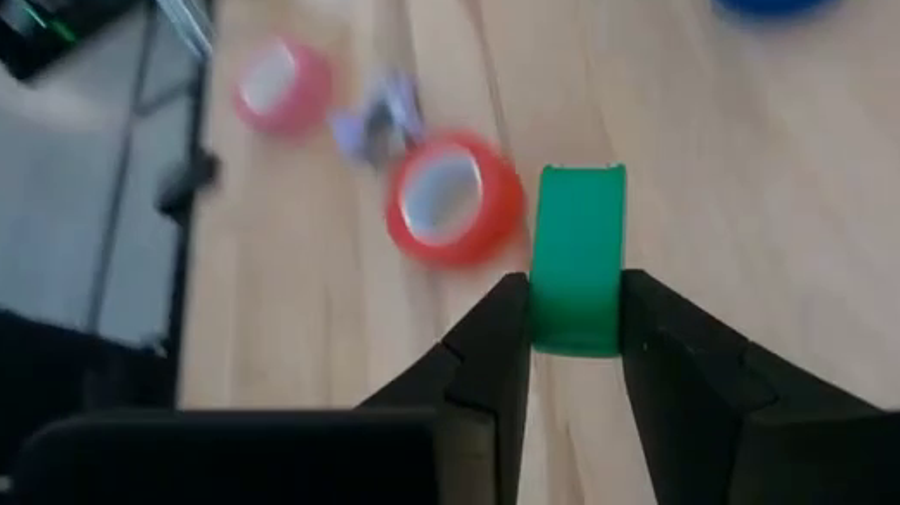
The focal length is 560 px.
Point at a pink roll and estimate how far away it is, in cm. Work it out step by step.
Pixel: (283, 88)
Endpoints: (269, 134), (299, 42)
Size in the image = sqrt((299 - 269)**2 + (134 - 42)**2) = 97 px
Actual size ~ 6.0 cm
Distance = focal length * actual size / size in the image = 560 * 6.0 / 97 = 34.6 cm
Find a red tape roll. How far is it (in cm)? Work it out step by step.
Pixel: (456, 204)
Endpoints: (404, 251), (499, 156)
Size in the image = sqrt((499 - 404)**2 + (251 - 156)**2) = 134 px
Actual size ~ 5.9 cm
Distance = focal length * actual size / size in the image = 560 * 5.9 / 134 = 24.7 cm
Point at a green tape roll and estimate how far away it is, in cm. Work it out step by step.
Pixel: (581, 193)
Endpoints: (572, 354), (581, 169)
Size in the image = sqrt((581 - 572)**2 + (354 - 169)**2) = 185 px
Actual size ~ 3.6 cm
Distance = focal length * actual size / size in the image = 560 * 3.6 / 185 = 10.9 cm
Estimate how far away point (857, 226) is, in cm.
19.4
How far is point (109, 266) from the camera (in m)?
1.853
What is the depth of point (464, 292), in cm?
25.6
